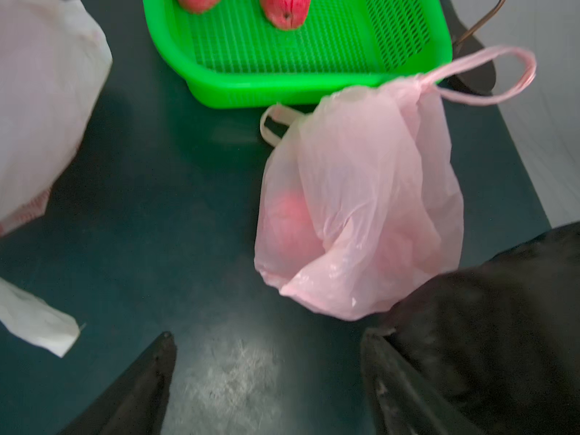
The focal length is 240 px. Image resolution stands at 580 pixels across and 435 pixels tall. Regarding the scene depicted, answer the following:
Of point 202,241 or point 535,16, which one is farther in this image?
point 535,16

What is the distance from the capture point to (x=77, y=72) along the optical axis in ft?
0.621

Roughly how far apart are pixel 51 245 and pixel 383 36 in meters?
0.512

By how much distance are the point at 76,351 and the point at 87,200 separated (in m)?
0.135

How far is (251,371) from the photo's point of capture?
270 millimetres

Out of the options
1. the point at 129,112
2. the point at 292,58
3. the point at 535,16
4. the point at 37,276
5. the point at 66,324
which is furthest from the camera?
the point at 535,16

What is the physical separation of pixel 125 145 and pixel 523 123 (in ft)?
2.417

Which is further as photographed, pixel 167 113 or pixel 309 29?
pixel 309 29

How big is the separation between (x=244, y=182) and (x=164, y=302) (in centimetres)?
15.4

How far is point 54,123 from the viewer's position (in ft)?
0.553

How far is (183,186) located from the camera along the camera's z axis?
0.888ft

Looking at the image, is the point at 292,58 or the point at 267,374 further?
the point at 292,58

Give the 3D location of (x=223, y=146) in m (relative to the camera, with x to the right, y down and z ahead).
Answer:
(-0.083, -0.083, 0.296)

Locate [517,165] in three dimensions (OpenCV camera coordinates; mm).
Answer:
(452, -97, 523)

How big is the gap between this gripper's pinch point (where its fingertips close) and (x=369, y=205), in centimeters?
13.2

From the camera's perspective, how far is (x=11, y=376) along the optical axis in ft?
0.634

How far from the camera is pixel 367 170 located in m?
0.201

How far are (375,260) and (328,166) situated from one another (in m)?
0.089

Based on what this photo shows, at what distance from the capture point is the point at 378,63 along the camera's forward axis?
408 millimetres

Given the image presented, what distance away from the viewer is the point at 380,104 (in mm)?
234

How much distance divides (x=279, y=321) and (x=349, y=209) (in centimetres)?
16.6

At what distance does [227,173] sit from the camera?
0.961 ft

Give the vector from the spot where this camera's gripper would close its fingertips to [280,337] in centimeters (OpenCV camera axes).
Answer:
(-0.4, 8.3, 19.2)

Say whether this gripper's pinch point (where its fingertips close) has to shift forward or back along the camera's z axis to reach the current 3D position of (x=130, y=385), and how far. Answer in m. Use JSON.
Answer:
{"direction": "back", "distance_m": 0.030}

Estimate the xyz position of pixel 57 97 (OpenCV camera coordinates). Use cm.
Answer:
(-18.0, -8.7, 17.1)

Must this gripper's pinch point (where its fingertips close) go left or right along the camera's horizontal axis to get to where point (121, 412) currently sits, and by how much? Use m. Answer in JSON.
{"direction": "left", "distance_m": 0.036}

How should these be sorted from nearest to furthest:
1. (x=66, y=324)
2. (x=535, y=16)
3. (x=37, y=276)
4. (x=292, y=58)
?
(x=66, y=324), (x=37, y=276), (x=292, y=58), (x=535, y=16)
